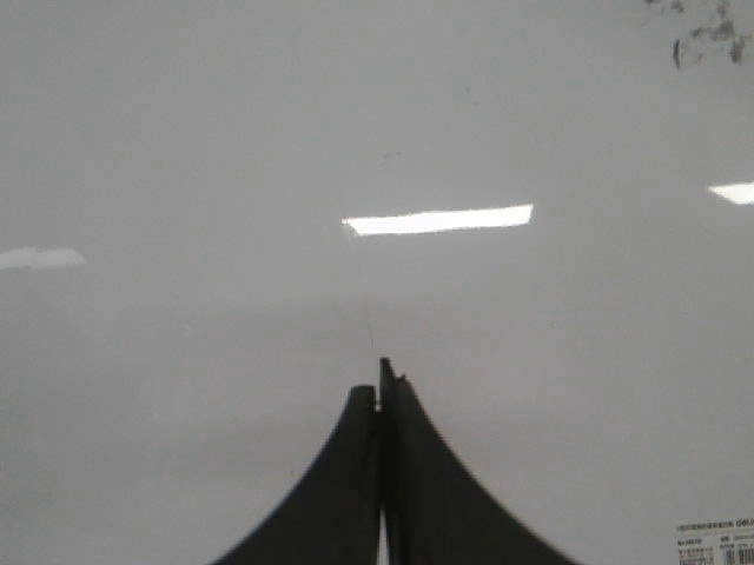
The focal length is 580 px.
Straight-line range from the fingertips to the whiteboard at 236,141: 9.5 in.
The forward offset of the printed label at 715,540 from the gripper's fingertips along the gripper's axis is 6.0 in.
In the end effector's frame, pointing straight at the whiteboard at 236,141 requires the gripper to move up.
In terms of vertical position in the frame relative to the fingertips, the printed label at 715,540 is further down.
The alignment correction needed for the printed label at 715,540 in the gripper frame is 7.2 in to the right and 7.2 in down.
